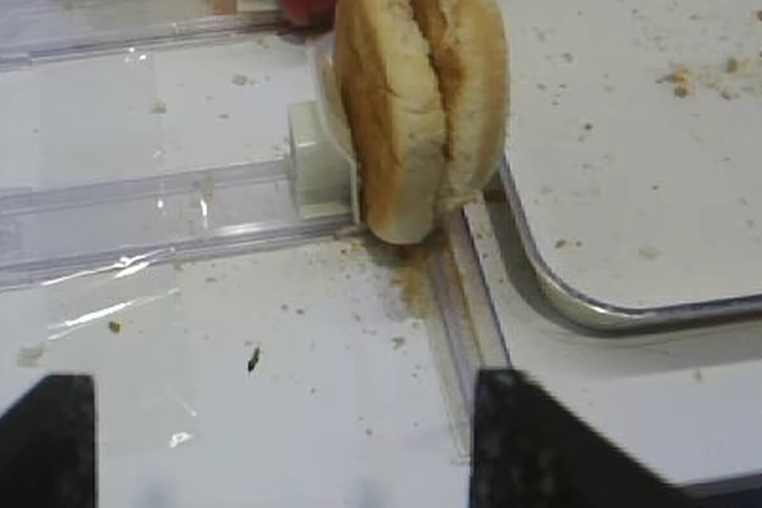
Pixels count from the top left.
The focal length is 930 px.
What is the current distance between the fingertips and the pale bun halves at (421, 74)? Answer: 15.4 cm, roughly.
